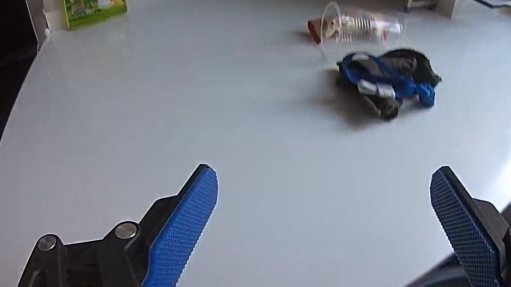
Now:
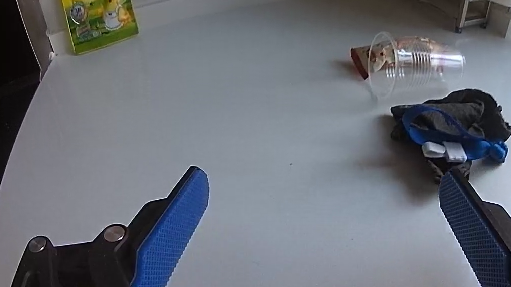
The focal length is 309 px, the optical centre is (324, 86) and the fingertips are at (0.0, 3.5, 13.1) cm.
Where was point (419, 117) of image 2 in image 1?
[355, 62]
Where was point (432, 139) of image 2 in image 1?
[366, 78]
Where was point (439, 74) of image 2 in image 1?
[382, 40]
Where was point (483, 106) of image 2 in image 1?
[415, 62]
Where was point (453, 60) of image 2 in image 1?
[392, 27]
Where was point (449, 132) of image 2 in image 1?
[382, 76]
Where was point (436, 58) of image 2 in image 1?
[379, 26]
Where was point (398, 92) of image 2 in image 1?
[345, 53]
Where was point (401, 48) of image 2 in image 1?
[347, 15]
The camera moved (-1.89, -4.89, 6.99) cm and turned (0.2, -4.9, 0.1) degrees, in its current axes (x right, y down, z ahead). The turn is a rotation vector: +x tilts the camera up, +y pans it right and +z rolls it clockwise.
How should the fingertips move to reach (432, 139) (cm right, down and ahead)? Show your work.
Match in image 1: (366, 78)
Lens distortion: small
Corrected for the turn = (366, 78) rotated by (-0.2, 4.9, -0.1) degrees = (393, 79)
Shift in y = 79 − 139 = -60 px
Pixels from centre = 79 − 86 = -7 px
Depth = (focal length × move down − pixels from centre × move ahead) ÷ shift = (309 × (-4.89) − (-7) × 6.99) ÷ (-60) = (-1511.01 − (-48.93)) ÷ (-60) = -1462.08 ÷ (-60) = 24.4 cm
Right of the camera ≈ 9.0 cm
Down from the camera ≈ 4.4 cm
From the fingertips = (right, down, depth) − fingertips = (9.0, 4.4, 24.4) − (0.0, 3.5, 13.1) = (9.0, 0.9, 11.3) cm
Would the fingertips close on that exact spot? no
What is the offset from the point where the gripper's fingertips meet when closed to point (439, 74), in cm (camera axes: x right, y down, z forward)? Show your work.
Match in image 1: (382, 40)
Lens distortion: small
Corrected for the turn = (382, 40) rotated by (-0.2, 4.9, -0.1) degrees = (410, 40)
Shift in y = 40 − 74 = -34 px
Pixels from centre = 40 − 86 = -46 px
Depth = (focal length × move down − pixels from centre × move ahead) ÷ shift = (309 × (-4.89) − (-46) × 6.99) ÷ (-34) = (-1511.01 − (-321.54)) ÷ (-34) = -1189.47 ÷ (-34) = 35.0 cm
Right of the camera ≈ 13.7 cm
Down from the camera ≈ -1.4 cm
From the fingertips = (right, down, depth) − fingertips = (13.7, -1.4, 35.0) − (0.0, 3.5, 13.1) = (13.7, -4.9, 21.9) cm
Would the fingertips close on that exact spot? no
